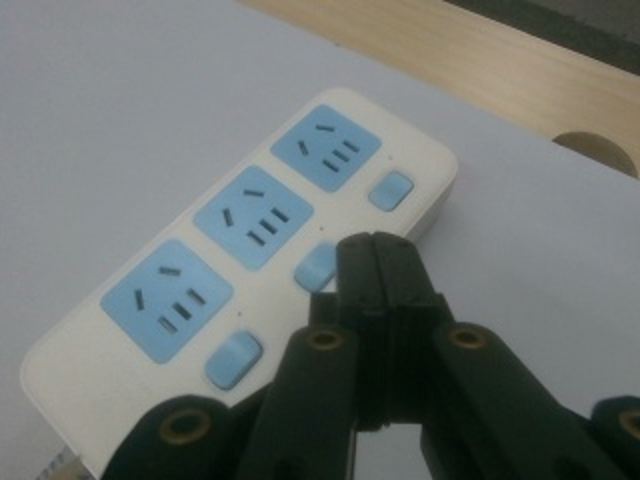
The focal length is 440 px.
Looking at the spot at (79, 353) and the spot at (85, 293), the camera sits closer to the spot at (79, 353).
The vector from the spot at (507, 225) to the strip seen at (159, 301) has a length of 15cm.
Between the spot at (257, 197) and the spot at (85, 293), the distance is 9cm.
From the lens, the strip seen at (159, 301) is about 15cm away.
Measured from the camera, the spot at (629, 37) sits behind the spot at (257, 197) by 105cm.
